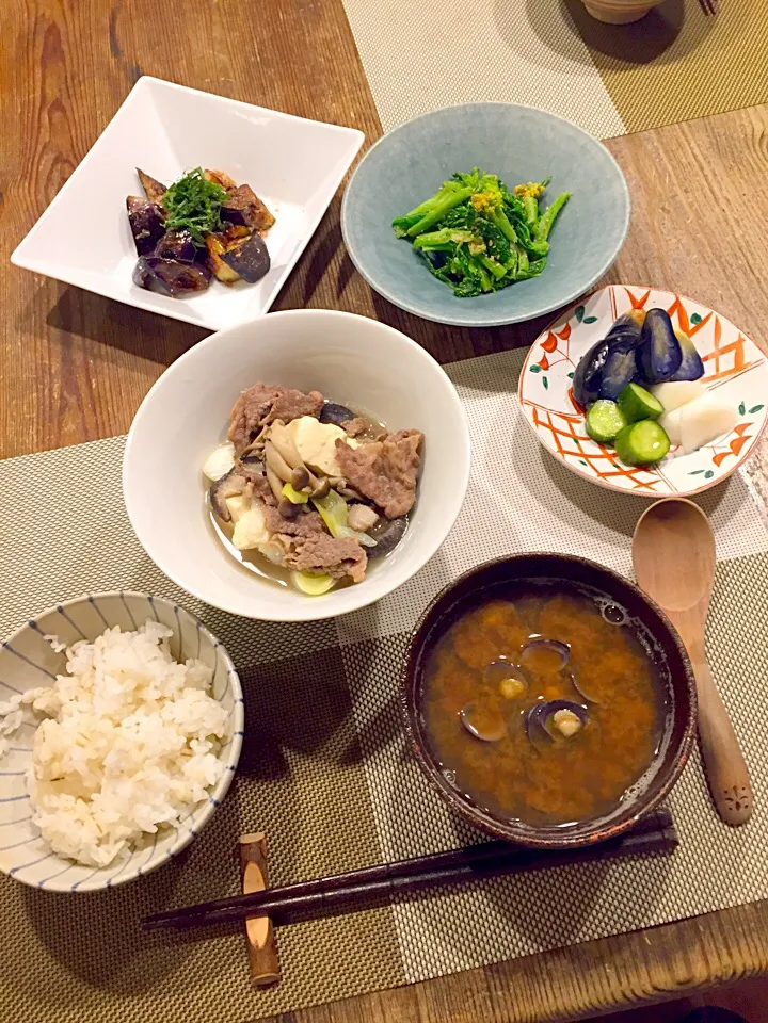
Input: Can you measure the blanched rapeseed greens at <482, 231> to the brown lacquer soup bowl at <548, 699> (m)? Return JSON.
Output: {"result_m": 0.248}
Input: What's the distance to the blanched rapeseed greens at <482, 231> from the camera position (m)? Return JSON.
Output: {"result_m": 0.484}
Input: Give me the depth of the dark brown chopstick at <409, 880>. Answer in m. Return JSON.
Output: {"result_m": 0.377}
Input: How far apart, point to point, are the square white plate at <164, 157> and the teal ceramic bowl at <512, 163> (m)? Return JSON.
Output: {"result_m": 0.206}
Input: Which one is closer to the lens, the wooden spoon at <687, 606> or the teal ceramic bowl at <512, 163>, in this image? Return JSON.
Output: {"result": "wooden spoon"}
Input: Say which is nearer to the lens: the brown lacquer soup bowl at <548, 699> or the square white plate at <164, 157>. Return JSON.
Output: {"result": "brown lacquer soup bowl"}
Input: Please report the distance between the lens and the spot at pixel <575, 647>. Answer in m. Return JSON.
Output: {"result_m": 0.373}
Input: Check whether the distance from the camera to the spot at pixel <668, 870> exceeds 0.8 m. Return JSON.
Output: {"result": false}
